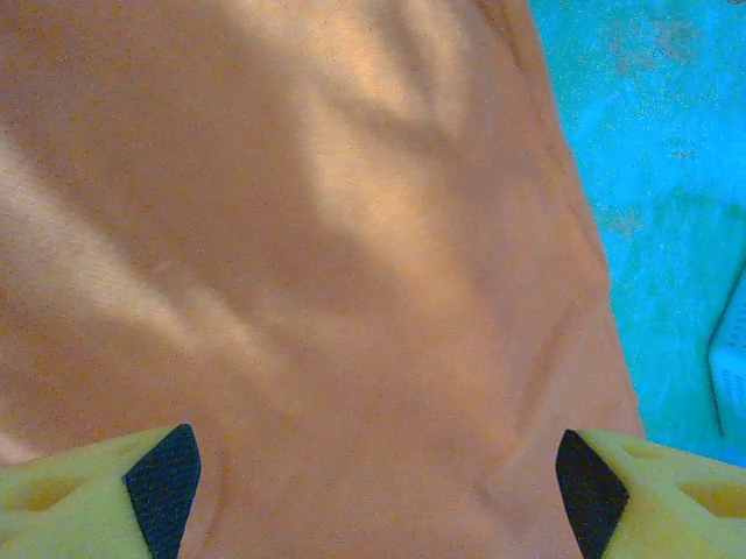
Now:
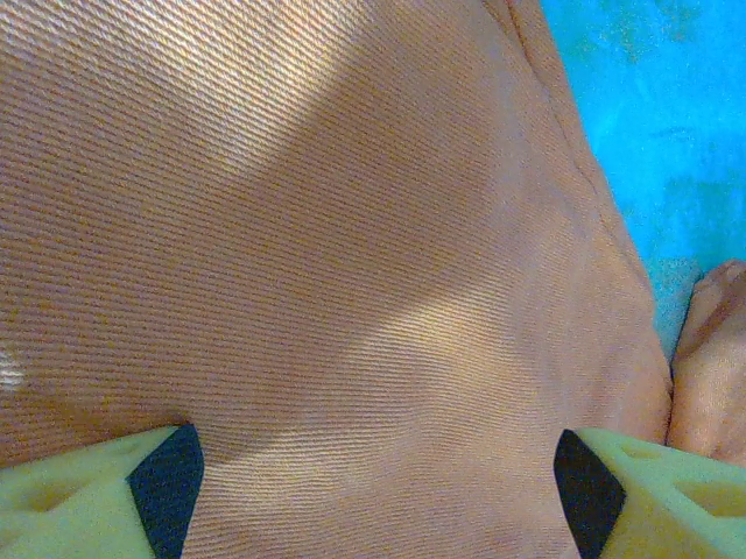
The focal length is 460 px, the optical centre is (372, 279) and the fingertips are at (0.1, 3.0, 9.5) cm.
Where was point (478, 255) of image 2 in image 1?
[443, 193]
